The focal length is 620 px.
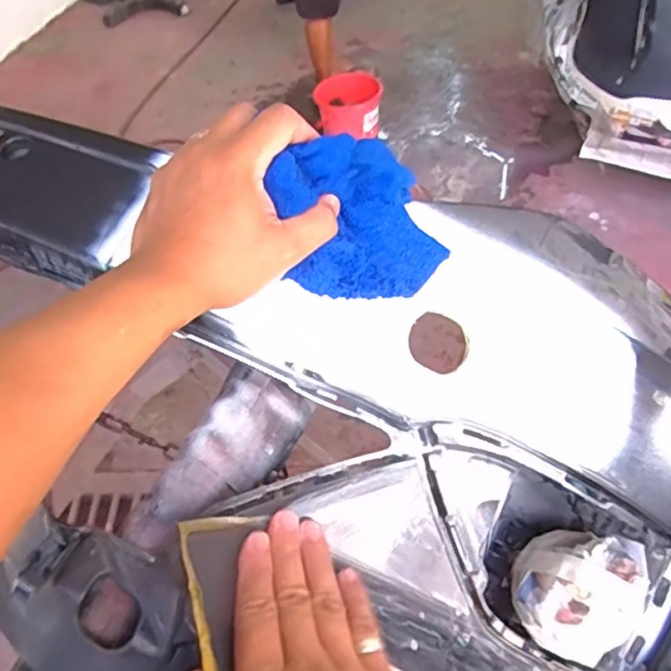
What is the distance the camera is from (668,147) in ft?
5.35

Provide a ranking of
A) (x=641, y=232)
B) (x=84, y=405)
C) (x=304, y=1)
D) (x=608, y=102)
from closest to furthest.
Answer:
(x=84, y=405)
(x=608, y=102)
(x=641, y=232)
(x=304, y=1)

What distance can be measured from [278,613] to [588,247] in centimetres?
41.5

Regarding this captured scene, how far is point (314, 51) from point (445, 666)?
2.51 metres

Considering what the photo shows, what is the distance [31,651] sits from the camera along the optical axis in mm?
329

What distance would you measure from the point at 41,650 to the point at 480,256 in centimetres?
37.5

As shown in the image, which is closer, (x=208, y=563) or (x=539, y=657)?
(x=208, y=563)

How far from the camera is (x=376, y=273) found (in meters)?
0.41

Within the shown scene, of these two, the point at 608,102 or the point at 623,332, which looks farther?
the point at 608,102

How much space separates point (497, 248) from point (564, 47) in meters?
1.60

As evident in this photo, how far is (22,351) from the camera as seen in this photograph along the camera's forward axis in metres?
0.28

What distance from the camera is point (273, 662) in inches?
12.04

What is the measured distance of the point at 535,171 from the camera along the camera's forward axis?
2246 millimetres

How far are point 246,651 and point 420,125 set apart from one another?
252.1cm

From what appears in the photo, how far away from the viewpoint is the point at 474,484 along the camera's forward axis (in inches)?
17.60

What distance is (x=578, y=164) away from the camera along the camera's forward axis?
2.18 m

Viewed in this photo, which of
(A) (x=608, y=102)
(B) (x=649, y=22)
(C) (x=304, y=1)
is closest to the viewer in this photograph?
(B) (x=649, y=22)

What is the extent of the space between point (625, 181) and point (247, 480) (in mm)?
2185

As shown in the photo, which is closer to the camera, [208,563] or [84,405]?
[84,405]

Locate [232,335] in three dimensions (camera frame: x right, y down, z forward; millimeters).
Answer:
(-70, 0, 419)

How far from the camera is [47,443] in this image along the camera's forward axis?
27.9 centimetres

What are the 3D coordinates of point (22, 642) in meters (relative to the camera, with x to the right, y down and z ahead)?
(-0.165, 0.162, 0.329)

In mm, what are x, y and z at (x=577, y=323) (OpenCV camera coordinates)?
(187, -9, 476)
